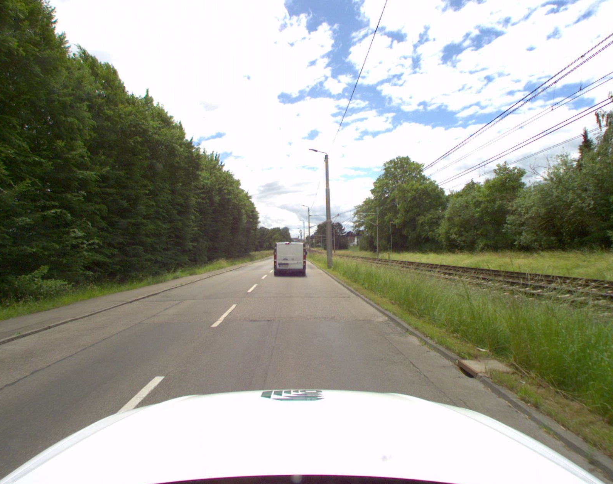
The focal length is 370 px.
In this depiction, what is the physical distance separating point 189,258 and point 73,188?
60.1 ft

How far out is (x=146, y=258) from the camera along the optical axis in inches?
861

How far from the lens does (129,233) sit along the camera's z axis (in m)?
20.8

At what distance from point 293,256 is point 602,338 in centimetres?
1697

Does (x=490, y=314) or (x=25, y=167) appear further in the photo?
(x=25, y=167)

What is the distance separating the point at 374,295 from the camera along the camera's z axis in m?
11.6

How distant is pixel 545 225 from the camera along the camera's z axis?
109 feet

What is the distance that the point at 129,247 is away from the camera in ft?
68.7

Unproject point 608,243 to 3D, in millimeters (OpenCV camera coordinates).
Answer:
(24426, 115, 31829)

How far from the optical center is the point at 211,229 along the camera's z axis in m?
40.4

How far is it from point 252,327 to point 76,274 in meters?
11.3

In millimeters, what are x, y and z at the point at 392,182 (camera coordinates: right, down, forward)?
(16248, -11209, 72852)

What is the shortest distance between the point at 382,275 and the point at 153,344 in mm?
8236

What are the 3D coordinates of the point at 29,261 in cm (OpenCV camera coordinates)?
(-1007, 70, 1300)

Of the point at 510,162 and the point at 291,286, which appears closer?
the point at 291,286

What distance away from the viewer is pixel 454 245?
5143cm

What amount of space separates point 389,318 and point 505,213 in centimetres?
3929

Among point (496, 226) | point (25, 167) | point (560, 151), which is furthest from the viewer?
point (496, 226)

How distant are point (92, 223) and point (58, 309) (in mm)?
7605

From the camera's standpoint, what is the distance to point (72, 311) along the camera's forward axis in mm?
10087

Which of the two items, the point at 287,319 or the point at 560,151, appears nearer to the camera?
the point at 287,319

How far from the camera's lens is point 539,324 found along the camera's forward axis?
4.79 meters

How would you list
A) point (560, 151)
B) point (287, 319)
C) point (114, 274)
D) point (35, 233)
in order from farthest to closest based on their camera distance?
point (560, 151)
point (114, 274)
point (35, 233)
point (287, 319)
